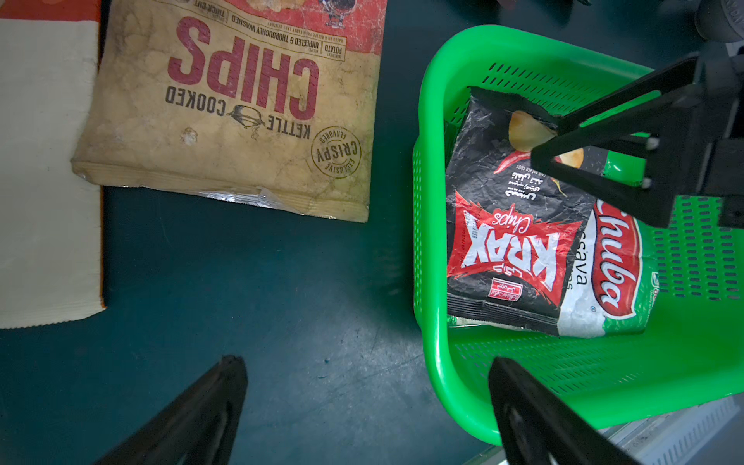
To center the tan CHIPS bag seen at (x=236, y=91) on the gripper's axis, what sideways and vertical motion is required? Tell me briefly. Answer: Correction is 10.6 cm to the left and 8.4 cm up.
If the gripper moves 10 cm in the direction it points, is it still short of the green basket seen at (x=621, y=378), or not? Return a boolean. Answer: False
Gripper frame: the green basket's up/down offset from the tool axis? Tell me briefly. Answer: 10.8 cm down in the tool frame.
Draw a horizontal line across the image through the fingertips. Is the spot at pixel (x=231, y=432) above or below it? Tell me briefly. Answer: In the image, the spot at pixel (x=231, y=432) is below the fingertips.
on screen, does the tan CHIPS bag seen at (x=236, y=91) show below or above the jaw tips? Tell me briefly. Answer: In the photo, the tan CHIPS bag seen at (x=236, y=91) is above the jaw tips.
